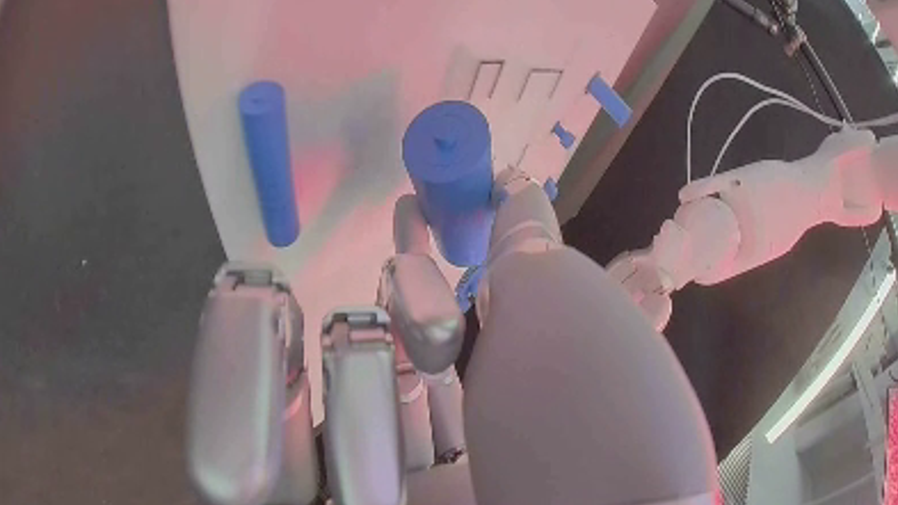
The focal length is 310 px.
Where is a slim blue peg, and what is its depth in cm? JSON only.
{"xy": [266, 158], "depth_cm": 7.5}
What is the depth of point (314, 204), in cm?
12.2
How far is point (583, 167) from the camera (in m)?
0.523
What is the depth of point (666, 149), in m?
0.633
